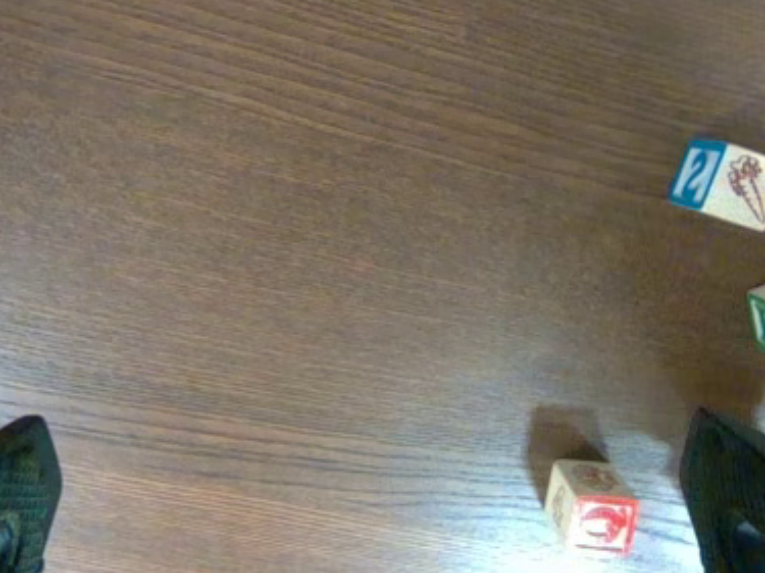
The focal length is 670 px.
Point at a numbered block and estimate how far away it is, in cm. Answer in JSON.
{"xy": [729, 184], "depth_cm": 27.1}
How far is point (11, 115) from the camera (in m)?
0.277
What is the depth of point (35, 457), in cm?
9.0
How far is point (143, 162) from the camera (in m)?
0.284
